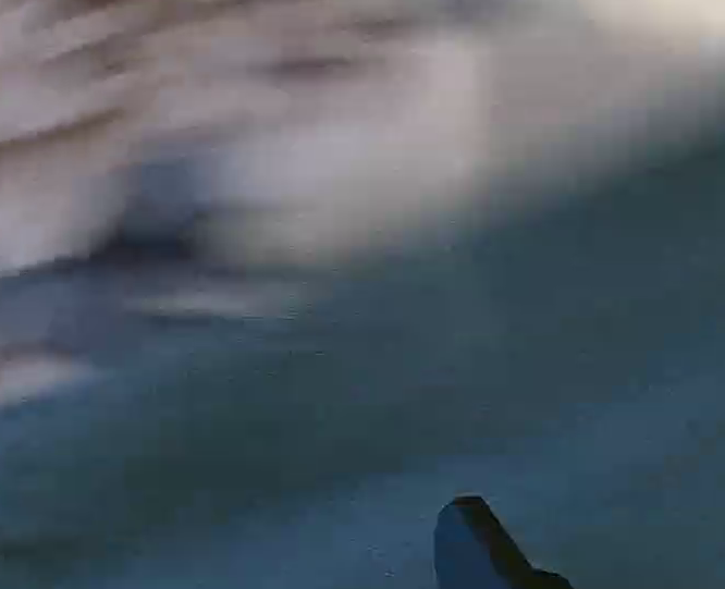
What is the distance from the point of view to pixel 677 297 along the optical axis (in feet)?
0.504

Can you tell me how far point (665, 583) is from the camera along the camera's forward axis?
0.151 m

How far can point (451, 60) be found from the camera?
16.6 centimetres

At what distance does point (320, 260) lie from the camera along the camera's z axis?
0.173 metres

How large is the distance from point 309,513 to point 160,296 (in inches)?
2.86

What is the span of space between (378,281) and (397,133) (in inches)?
1.49

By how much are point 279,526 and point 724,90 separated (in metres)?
0.164

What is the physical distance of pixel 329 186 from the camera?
173mm

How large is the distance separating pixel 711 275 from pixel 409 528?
0.099m

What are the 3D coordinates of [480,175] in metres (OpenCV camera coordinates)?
(0.030, -0.029, 0.164)

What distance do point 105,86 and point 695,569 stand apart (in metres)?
0.215

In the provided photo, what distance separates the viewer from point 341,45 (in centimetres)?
17.2

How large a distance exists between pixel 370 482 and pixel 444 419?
2.5 centimetres

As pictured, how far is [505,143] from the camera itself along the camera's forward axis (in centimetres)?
16.3

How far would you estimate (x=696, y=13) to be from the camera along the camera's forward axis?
151mm

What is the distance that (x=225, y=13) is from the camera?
0.180 meters

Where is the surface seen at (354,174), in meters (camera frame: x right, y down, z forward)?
(-0.002, -0.030, 0.171)

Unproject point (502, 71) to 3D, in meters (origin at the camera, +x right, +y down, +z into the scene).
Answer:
(0.037, -0.056, 0.163)
